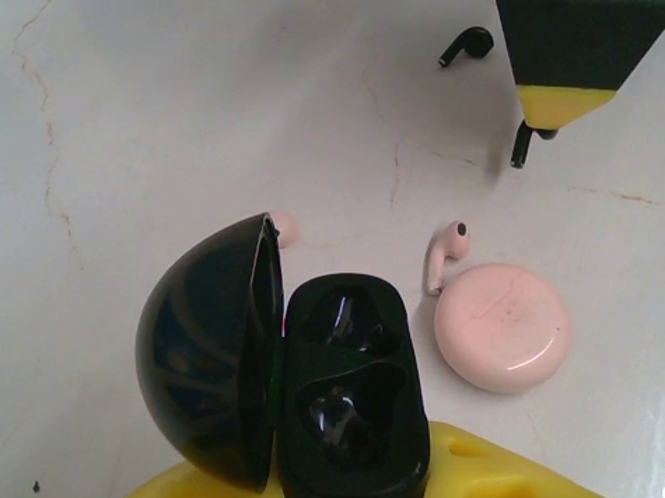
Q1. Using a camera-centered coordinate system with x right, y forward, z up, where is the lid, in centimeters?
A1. -1.8, 7.0, -1.1

